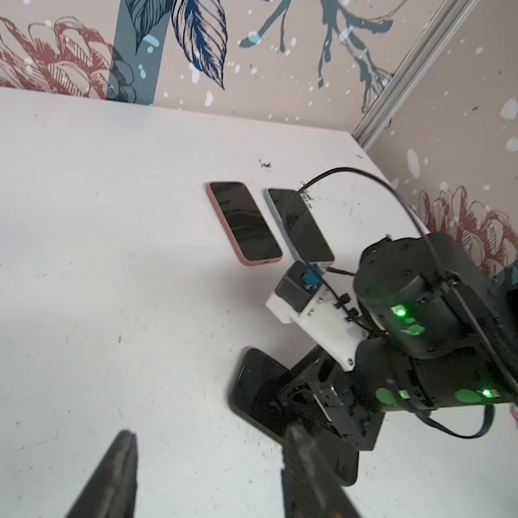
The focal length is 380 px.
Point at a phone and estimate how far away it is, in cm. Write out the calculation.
Pixel: (253, 241)
Endpoints: (223, 181), (264, 263)
Size in the image = sqrt((264 - 223)**2 + (263 - 181)**2) = 92 px
Physical size ~ 14.6 cm
Depth = focal length * physical size / size in the image = 380 * 14.6 / 92 = 60.3 cm
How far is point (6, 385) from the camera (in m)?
0.329
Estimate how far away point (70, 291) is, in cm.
40.7
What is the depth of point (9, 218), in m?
0.437
